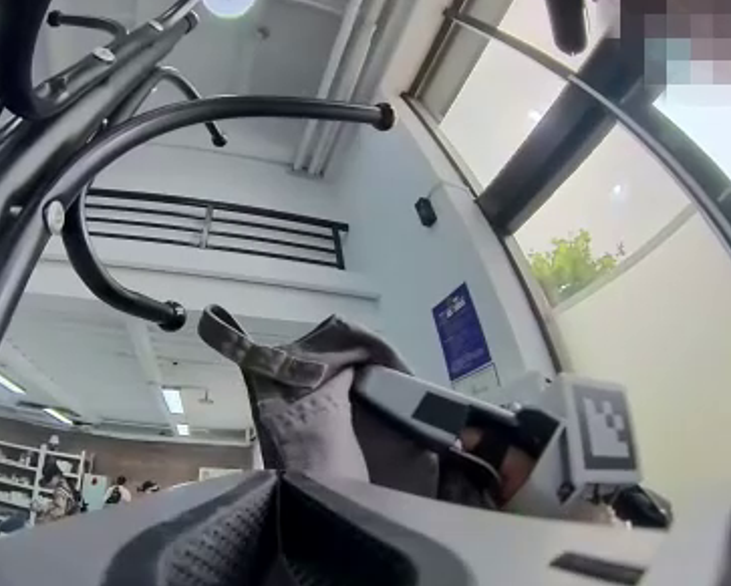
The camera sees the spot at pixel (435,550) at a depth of 0.055m.
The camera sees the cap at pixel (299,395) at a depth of 0.167m.
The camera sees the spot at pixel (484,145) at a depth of 2.367m.
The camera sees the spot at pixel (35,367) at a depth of 2.344m.
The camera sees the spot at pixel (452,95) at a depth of 2.718m.
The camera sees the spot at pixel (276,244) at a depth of 2.779m.
